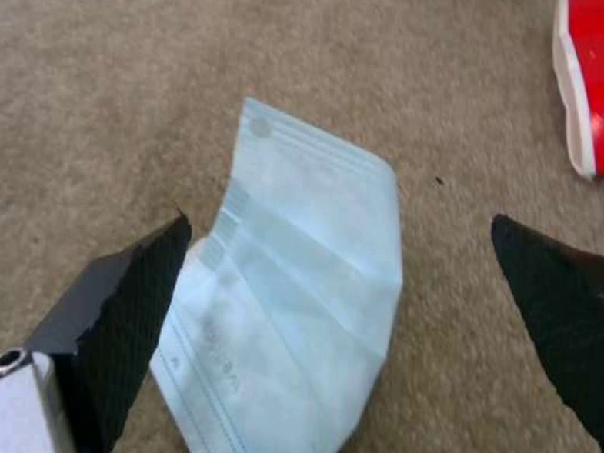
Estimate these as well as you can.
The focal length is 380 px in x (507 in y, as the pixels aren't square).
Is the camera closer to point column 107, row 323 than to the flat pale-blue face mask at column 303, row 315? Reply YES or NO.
YES
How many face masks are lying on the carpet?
There is one face mask.
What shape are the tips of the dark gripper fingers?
Tapered, with blunt ends.
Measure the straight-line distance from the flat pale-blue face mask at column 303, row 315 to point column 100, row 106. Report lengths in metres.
0.170 m
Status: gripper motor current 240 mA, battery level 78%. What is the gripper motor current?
The gripper motor current is 240 mA.
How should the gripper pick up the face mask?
Pinch a raised fold gently.
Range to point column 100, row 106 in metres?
0.233 m
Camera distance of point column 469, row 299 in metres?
0.181 m
